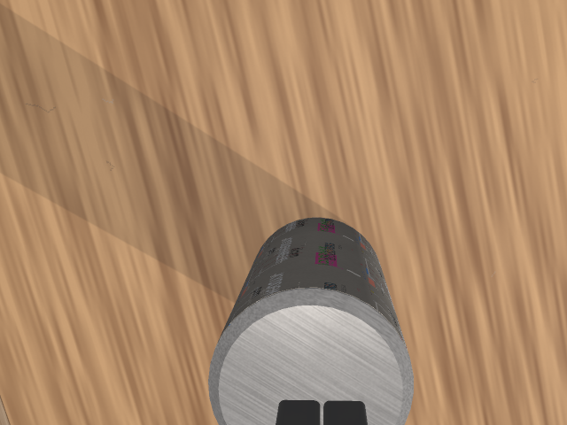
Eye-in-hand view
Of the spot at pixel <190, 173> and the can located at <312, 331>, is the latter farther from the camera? No.
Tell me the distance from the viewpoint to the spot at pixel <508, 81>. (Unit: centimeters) 28.4 cm.
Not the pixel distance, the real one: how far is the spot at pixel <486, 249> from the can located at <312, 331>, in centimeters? 14.9 cm.
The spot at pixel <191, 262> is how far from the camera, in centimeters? 31.2 cm.
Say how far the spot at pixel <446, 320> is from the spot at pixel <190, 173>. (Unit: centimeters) 15.1 cm.
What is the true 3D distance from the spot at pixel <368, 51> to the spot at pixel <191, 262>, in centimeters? 13.7 cm.
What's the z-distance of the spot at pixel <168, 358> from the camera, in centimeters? 32.3 cm.
